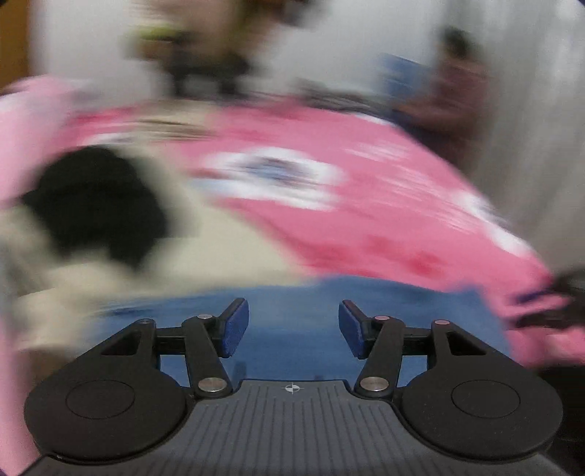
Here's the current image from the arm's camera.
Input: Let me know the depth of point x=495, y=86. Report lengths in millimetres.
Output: about 1030 mm
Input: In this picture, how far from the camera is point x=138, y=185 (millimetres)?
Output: about 290 mm
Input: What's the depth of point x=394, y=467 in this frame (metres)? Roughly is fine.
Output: about 0.04 m
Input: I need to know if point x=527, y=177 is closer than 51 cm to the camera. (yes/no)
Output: no
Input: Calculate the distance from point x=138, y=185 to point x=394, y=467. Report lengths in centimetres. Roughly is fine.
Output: about 35 cm
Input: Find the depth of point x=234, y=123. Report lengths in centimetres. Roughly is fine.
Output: about 70 cm
